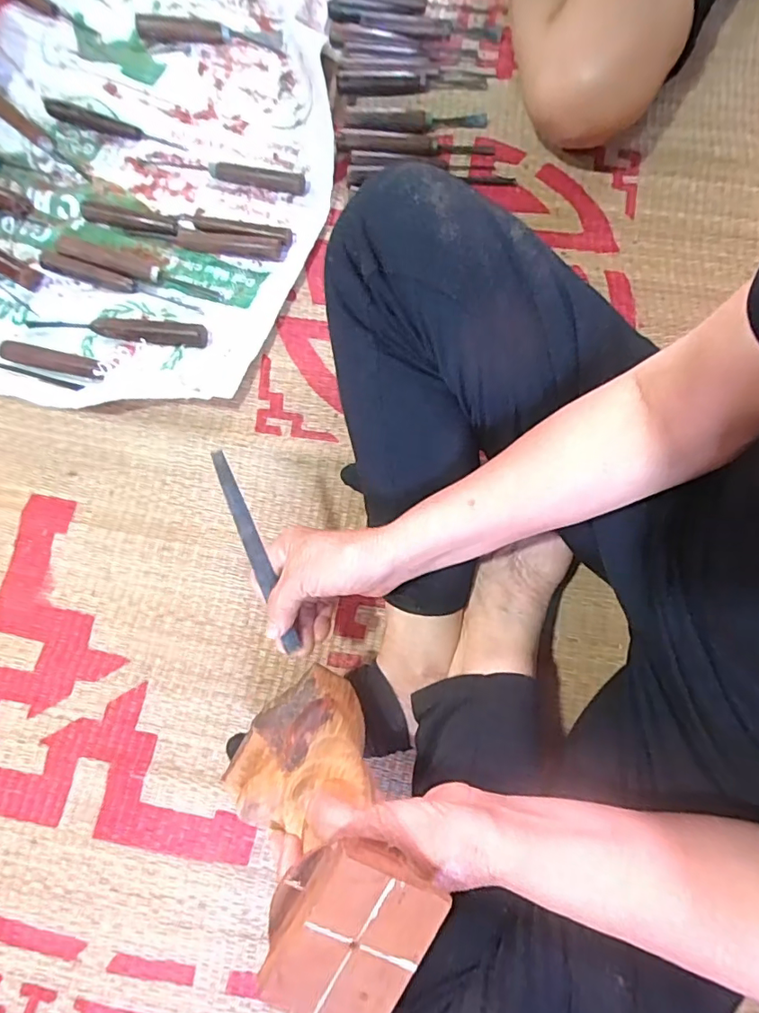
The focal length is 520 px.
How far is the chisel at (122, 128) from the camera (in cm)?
59.1
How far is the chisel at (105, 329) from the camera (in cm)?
54.2
